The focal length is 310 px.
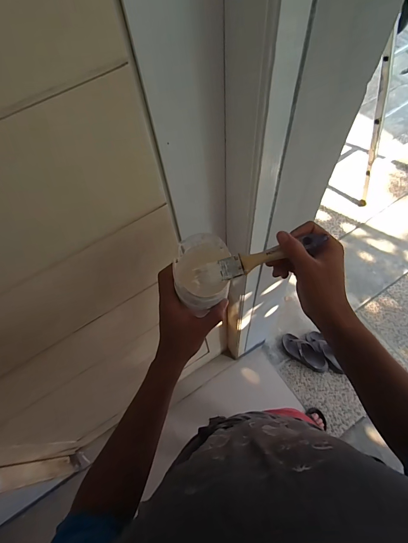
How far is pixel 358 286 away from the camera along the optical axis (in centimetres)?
183.1

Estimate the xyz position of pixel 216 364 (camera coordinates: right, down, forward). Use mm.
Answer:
(71, 507, 1678)

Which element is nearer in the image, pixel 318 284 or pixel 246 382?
pixel 318 284

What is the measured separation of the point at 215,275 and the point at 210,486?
0.227m

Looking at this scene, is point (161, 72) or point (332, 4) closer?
point (332, 4)

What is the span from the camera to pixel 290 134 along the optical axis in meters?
0.412

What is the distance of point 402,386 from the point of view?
411 mm

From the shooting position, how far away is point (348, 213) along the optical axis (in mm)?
2118

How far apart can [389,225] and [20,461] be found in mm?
2279

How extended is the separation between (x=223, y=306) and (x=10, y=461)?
40.90 inches

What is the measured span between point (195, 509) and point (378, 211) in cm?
222.4

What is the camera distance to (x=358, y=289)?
5.992 ft

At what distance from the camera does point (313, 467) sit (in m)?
0.280

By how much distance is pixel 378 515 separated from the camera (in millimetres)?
222

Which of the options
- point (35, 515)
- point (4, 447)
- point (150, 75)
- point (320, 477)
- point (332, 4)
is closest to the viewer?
point (320, 477)

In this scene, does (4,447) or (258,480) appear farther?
(4,447)

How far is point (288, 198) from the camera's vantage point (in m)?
0.549

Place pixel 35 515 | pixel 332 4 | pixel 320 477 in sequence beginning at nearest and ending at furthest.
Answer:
pixel 320 477 < pixel 332 4 < pixel 35 515

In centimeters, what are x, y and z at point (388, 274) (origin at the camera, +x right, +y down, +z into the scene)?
(110.3, 1.5, 184.4)

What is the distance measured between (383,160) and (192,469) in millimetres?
2423

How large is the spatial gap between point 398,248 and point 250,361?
120.2cm

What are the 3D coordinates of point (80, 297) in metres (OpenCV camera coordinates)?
(-0.245, 0.051, 0.608)

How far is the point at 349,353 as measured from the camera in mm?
411
